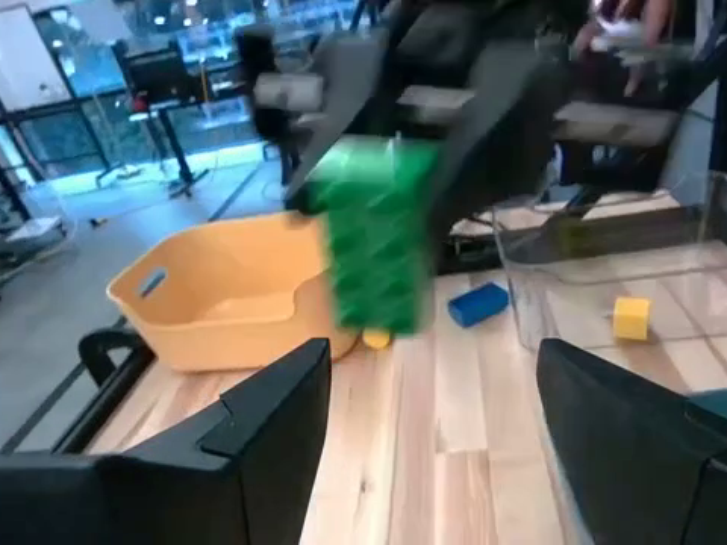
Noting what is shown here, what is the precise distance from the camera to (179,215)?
4.143 m

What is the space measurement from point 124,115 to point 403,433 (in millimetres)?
4490

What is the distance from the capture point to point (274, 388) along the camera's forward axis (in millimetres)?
79

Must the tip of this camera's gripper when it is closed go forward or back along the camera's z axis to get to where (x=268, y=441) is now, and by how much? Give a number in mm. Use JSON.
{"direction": "back", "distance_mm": 41}

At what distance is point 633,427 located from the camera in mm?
68

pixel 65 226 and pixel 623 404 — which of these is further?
pixel 65 226

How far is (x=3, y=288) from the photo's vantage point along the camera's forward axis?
11.811ft

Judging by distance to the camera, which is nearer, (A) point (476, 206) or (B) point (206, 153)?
(A) point (476, 206)

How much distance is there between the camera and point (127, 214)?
14.713ft

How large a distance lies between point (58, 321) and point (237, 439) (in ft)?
11.046

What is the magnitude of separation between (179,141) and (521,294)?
4237 millimetres

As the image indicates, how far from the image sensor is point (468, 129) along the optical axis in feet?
0.509

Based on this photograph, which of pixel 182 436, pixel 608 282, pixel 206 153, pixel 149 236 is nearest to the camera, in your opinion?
pixel 182 436

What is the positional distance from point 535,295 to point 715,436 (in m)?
0.528

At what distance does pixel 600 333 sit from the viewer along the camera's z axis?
48.5 centimetres

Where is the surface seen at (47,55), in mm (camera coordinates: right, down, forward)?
(-2458, -1696, 3964)

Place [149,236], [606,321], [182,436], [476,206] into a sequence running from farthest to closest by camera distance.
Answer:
[149,236] → [606,321] → [476,206] → [182,436]

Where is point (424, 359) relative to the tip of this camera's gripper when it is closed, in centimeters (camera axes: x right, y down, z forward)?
(4.9, 7.2, 40.7)

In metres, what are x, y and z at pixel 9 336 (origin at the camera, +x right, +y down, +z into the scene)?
(-2.011, 0.368, 2.894)

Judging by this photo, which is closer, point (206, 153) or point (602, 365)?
point (602, 365)

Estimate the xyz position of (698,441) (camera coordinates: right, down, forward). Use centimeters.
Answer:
(4.3, 2.2, 5.9)

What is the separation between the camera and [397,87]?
0.199 metres

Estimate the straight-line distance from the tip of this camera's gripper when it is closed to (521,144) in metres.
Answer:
0.099

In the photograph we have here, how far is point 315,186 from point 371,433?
13.53 inches

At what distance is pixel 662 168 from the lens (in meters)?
0.189

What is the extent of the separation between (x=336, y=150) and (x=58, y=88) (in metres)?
4.813

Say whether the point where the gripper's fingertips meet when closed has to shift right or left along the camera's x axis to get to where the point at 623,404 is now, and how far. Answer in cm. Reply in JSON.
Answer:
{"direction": "right", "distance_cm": 2.2}
